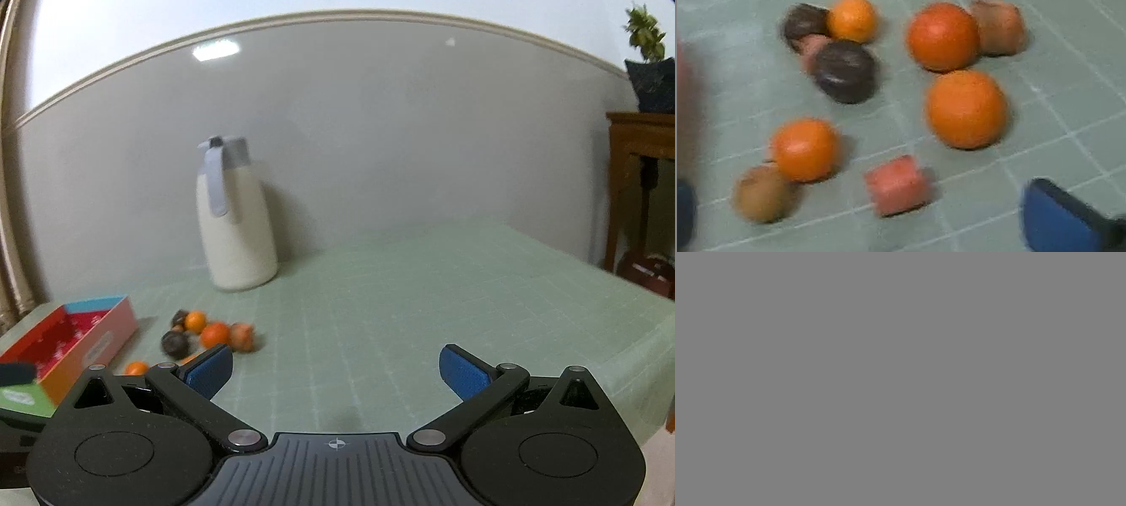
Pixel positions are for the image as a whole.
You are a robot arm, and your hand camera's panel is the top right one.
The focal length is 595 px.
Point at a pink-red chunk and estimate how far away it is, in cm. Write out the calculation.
Pixel: (897, 185)
Edges: (870, 198), (924, 175)
Size in the image = √((924 − 870)² + (198 − 175)²) = 59 px
Physical size ≈ 2.5 cm
Distance = focal length × physical size ÷ size in the image = 595 × 2.5 ÷ 59 = 25.2 cm
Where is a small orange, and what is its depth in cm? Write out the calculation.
Pixel: (804, 148)
Edges: (770, 151), (842, 151)
Size in the image = 842 − 770 = 72 px
Physical size ≈ 3.4 cm
Distance = focal length × physical size ÷ size in the image = 595 × 3.4 ÷ 72 = 28.1 cm
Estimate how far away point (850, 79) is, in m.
0.325
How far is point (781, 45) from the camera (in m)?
0.413
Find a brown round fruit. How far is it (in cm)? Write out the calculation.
Pixel: (764, 194)
Edges: (742, 176), (785, 214)
Size in the image = √((785 − 742)² + (214 − 176)²) = 57 px
Physical size ≈ 2.6 cm
Distance = focal length × physical size ÷ size in the image = 595 × 2.6 ÷ 57 = 27.1 cm
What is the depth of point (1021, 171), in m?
0.256
